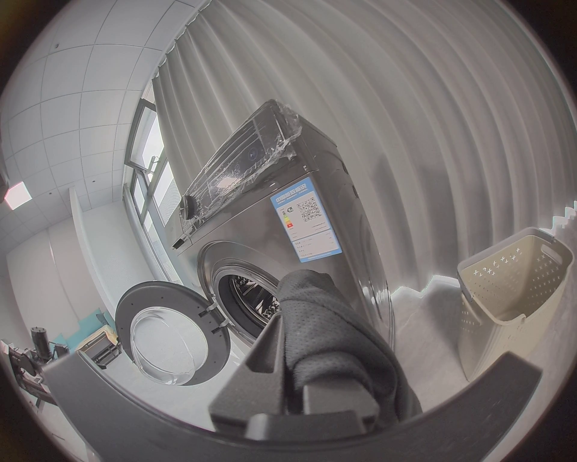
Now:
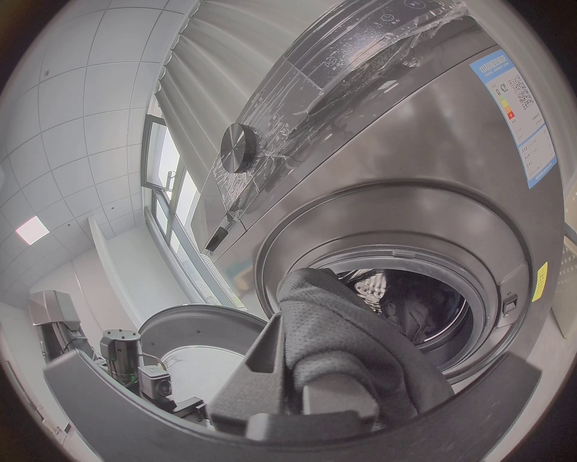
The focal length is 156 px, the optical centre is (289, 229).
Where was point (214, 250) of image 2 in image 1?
[177, 248]
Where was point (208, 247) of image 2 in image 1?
[174, 246]
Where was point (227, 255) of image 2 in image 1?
[183, 254]
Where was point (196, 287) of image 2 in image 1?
[163, 268]
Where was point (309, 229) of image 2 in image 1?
[217, 251]
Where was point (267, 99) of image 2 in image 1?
[199, 189]
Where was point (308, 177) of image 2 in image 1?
[213, 231]
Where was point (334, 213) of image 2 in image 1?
[224, 248]
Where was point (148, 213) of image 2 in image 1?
[127, 190]
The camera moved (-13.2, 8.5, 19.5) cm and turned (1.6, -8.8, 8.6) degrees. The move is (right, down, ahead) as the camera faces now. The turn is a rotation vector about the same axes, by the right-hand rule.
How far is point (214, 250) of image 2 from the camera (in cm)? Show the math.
Match in image 1: (177, 248)
Lens distortion: too large to triangulate
Depth: about 32.1 cm
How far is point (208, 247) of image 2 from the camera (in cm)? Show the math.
Match in image 1: (174, 246)
Lens distortion: too large to triangulate
Depth: about 32.4 cm
